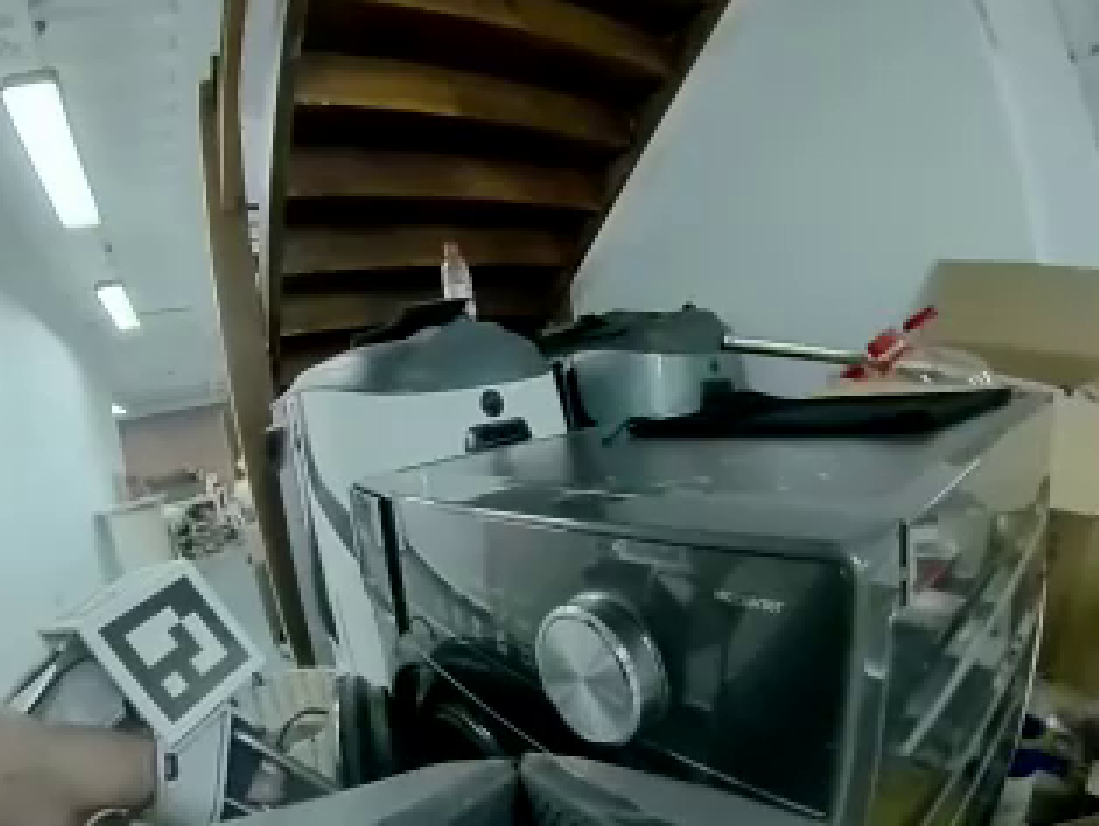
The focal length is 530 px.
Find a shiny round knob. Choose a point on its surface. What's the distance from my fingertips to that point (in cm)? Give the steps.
Where the fingertips would meet: at (493, 744), depth ≈ 10.7 cm
Shiny round knob: at (596, 656), depth ≈ 20.5 cm
Ahead = object depth - fingertip depth = 20.5 - 10.7 = 9.8 cm
Right of the fingertips ≈ 3.5 cm
Down from the fingertips ≈ 1.1 cm
Distance = sqrt(ahead^2 + right^2 + down^2) = sqrt(9.8^2 + 3.5^2 + 1.1^2) = 10.5 cm
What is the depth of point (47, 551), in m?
2.388
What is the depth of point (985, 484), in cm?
20.9
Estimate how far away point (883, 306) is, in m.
1.251
